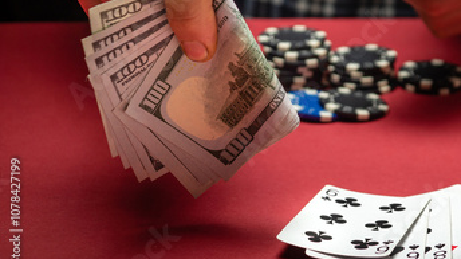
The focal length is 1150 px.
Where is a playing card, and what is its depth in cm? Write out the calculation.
Pixel: (353, 223)
Edges: (279, 232), (420, 214)
Span in pixels = √((420 - 279)² + (232 - 214)²) = 142 px
Real span ≈ 6.8 cm
Depth = focal length · real span / span in pixels = 1150 · 6.8 / 142 = 55.1 cm
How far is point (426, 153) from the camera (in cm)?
63.2
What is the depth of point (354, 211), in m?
0.560
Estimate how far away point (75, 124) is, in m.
0.666
